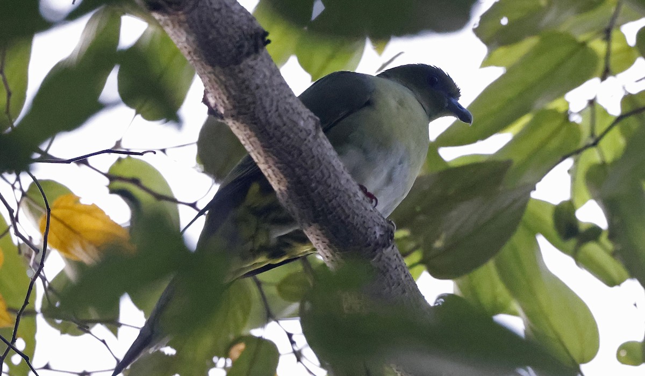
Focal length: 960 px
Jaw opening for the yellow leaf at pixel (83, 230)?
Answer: 4.2 centimetres.
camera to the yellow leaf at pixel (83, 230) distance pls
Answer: 70.6 centimetres.
